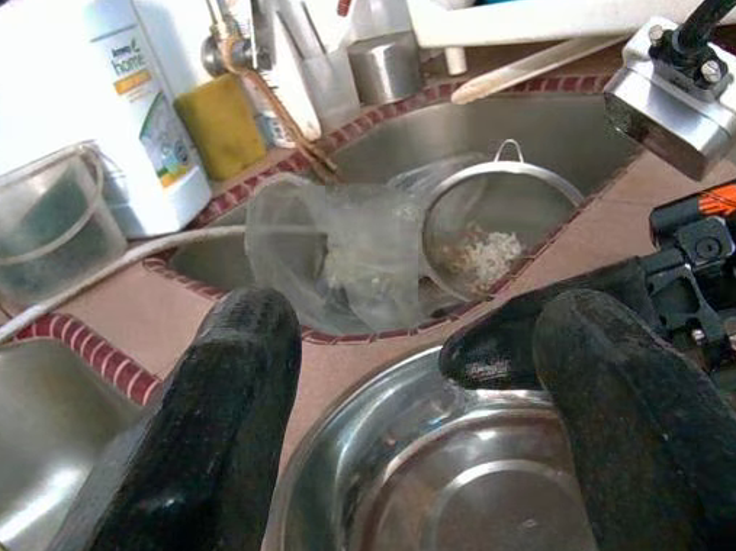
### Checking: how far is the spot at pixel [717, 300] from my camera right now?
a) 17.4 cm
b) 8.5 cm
a

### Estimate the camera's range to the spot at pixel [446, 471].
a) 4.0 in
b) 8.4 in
b

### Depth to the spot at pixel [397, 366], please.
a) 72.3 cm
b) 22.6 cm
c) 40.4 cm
b

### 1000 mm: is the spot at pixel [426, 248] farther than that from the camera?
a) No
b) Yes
a

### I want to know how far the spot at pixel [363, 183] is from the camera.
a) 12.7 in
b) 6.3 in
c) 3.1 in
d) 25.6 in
d

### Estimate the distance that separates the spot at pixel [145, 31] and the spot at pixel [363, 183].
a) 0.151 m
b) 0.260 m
b

